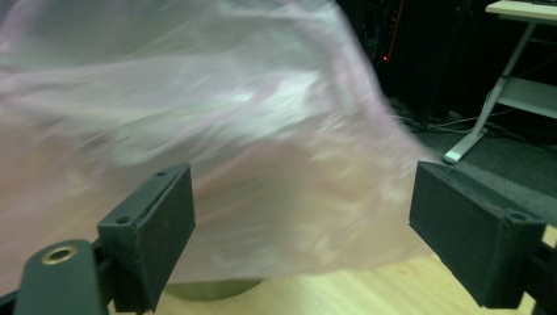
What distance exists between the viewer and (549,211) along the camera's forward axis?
1243mm

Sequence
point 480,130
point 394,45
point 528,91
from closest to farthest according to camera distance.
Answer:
1. point 528,91
2. point 480,130
3. point 394,45

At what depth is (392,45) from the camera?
1.866 metres

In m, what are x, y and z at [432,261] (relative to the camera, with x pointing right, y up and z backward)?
(0.159, -0.107, -0.292)

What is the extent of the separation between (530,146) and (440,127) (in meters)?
0.484

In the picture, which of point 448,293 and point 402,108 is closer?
point 448,293

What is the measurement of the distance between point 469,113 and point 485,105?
20.4 cm

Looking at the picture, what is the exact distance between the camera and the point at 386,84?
6.617ft

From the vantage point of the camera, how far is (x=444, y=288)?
0.885 ft

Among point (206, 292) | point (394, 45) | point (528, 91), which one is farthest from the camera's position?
point (394, 45)

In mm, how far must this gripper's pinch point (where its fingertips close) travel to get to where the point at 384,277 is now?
220

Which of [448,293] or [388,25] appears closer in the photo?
[448,293]

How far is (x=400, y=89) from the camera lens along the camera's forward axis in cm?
186.7

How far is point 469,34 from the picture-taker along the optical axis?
1.365m

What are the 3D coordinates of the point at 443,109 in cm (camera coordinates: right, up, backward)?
(99.9, 29.0, -171.5)

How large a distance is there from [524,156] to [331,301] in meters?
1.859

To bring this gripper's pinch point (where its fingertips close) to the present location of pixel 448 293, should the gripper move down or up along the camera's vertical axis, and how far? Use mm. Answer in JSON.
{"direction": "down", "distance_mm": 121}

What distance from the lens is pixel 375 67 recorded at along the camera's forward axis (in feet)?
6.383

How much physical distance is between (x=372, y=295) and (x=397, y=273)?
3.9 cm

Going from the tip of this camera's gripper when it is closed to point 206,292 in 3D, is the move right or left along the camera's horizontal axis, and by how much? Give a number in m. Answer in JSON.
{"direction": "left", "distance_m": 0.071}

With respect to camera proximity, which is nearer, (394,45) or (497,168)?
(497,168)

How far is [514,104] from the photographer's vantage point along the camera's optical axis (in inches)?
58.83

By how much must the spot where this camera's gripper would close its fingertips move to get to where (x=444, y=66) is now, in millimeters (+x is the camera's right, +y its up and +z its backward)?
(813, 457, -1286)

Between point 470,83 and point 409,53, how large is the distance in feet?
1.310

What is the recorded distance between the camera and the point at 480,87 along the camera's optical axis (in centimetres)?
164.5

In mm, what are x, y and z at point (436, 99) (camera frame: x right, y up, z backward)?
(867, 320, -1551)

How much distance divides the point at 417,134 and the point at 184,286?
1776 mm
